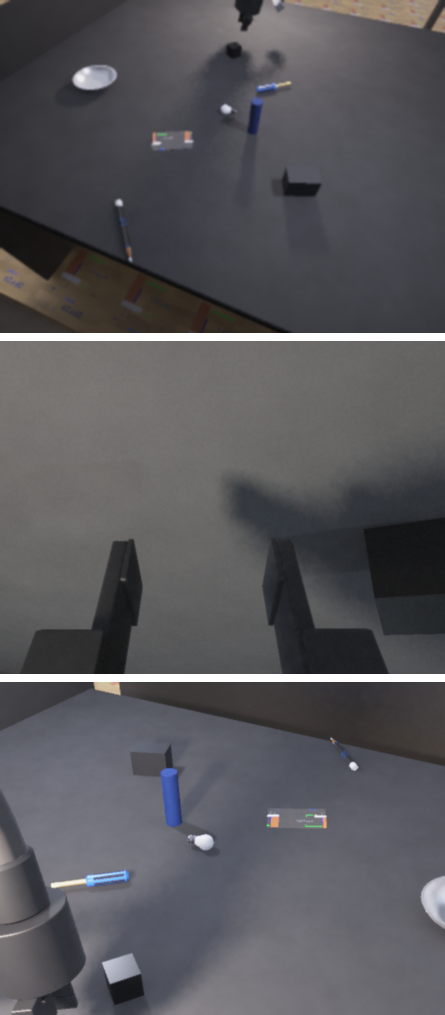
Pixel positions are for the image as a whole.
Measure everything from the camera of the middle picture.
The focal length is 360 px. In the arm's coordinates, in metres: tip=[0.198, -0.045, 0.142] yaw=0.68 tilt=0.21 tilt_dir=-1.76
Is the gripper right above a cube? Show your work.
Cube: at (415, 576)
Spot straight below the gripper: (222, 457)
Error right in the image ≈ 0.074 m
Error up in the image ≈ -0.025 m
Image right, in the arm's axes = (cos(yaw), sin(yaw)) = (cos(0.68), sin(0.68)) = (0.778, 0.629)
Image up, in the arm's axes = (-sin(yaw), cos(yaw)) = (-0.629, 0.778)
Move = error right · image right + error up · image up = 0.074 · (0.778, 0.629) + (-0.025) · (-0.629, 0.778) = (0.073, 0.027) m
New position = tip + move = (0.198, -0.045) + (0.073, 0.027) = (0.271, -0.018) m
Length of the move = √(0.073² + 0.027²) = 0.078 m
Lined up (within 0.02 m)? 0.078 ≥ 0.02, so no
